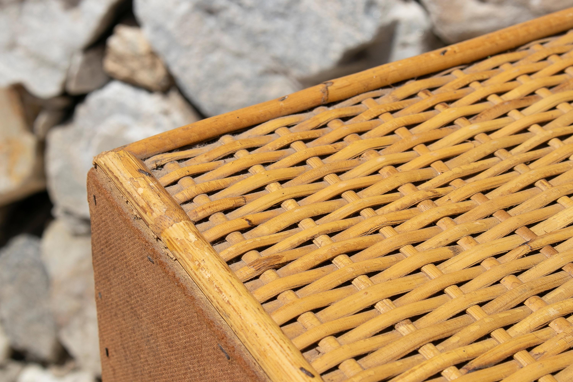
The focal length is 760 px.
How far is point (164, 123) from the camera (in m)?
0.86
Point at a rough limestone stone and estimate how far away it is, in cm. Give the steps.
Position in the image: (103, 134)
Endpoints: (48, 181), (174, 90)
Size in the image = √((174 - 48)² + (181 - 90)²) = 155 px
Real size ≈ 18.0 cm
Depth = focal length · real size / size in the image = 760 · 18.0 / 155 = 88.3 cm
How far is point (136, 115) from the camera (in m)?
0.86
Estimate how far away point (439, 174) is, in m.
0.54
